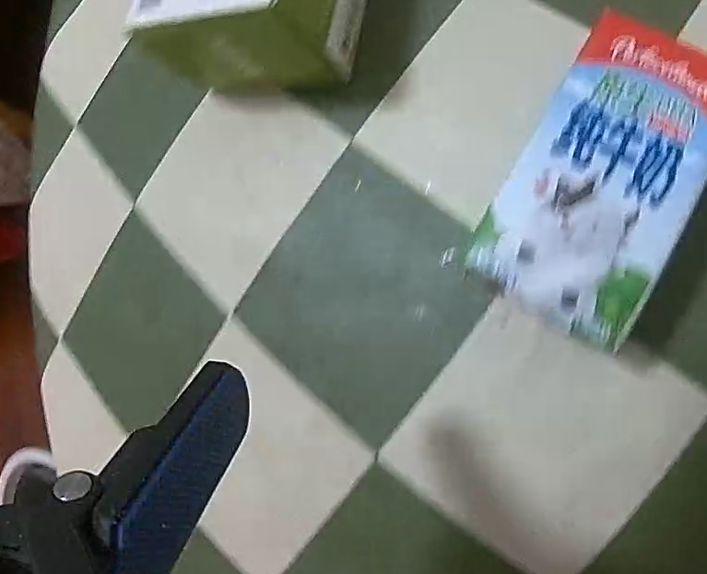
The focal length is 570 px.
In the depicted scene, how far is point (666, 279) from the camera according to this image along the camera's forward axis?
0.166 metres

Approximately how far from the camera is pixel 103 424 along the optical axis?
257 mm

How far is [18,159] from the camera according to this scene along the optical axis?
662 millimetres

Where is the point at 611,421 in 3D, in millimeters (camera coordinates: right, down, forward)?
(83, 47, 170)

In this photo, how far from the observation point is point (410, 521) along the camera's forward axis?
0.638ft

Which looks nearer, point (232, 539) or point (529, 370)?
point (529, 370)

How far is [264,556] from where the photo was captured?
8.54 inches

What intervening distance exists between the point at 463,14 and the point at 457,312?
118 millimetres

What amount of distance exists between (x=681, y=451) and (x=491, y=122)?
0.135 metres

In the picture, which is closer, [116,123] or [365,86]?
[365,86]

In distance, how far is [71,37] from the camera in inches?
12.04

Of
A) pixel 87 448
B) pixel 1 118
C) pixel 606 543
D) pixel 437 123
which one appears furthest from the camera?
pixel 1 118

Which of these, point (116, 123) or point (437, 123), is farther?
point (116, 123)

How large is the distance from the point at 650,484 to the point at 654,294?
66 millimetres

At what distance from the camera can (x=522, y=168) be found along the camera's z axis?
15.5 cm

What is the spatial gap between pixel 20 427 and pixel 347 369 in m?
1.019

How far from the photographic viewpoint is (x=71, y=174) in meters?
0.284

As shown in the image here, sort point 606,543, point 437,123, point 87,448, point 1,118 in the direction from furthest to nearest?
1. point 1,118
2. point 87,448
3. point 437,123
4. point 606,543

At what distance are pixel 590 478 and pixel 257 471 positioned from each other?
0.127 m

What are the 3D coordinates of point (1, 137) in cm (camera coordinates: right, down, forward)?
(-47.9, -16.9, 62.6)

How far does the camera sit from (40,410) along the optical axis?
918 mm

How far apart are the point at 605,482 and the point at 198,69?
0.220m

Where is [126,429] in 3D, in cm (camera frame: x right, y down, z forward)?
(-11.0, 7.0, 25.0)
